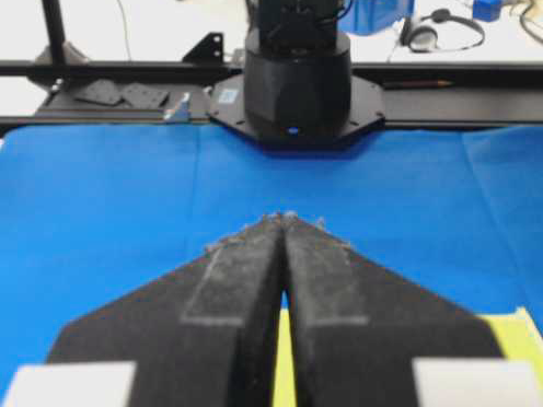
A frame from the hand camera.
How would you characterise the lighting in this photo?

Bright and fairly even.

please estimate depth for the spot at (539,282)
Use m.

0.619 m

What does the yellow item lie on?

The yellow item lies on the blue covering.

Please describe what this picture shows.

A dark gripper reaches over a surface covered in blue material with a yellow item on it, while a black robot-like base, a headset and other objects stand in the background.

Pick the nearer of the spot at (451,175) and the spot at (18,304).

the spot at (18,304)

